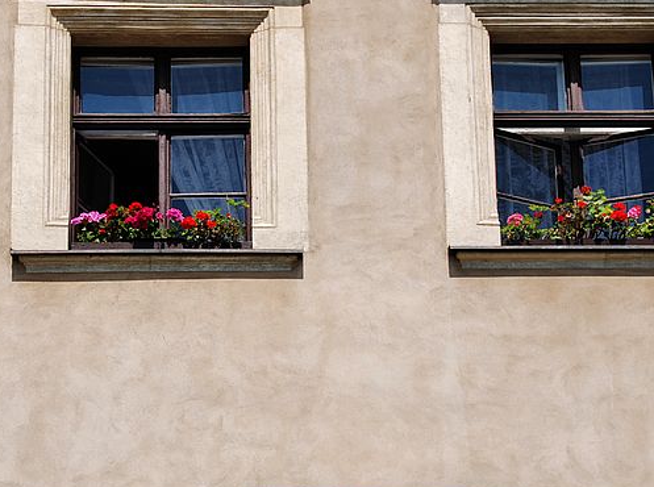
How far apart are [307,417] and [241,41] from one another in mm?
2425

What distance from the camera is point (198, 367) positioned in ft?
56.5

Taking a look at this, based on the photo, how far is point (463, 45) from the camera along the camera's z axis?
18268 millimetres

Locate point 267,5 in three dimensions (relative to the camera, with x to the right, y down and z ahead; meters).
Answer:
(-0.30, -1.22, 18.32)

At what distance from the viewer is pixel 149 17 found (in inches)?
724

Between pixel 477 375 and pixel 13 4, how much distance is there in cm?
316

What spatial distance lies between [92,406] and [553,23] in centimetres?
332

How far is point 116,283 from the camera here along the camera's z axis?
57.3ft

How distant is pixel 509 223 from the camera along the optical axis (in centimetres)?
1794

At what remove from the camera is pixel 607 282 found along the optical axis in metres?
17.6

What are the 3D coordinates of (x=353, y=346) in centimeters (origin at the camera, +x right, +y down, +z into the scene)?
(13, 50, 1733)

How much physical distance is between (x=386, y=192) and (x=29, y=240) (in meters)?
1.80

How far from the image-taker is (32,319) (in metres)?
17.4

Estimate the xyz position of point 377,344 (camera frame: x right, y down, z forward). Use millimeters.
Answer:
(243, 490, 17345)

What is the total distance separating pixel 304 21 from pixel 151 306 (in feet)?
6.05

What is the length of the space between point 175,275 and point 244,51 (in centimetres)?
171

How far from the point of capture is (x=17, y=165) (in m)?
17.8

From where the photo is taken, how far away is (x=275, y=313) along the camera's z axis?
1740 centimetres
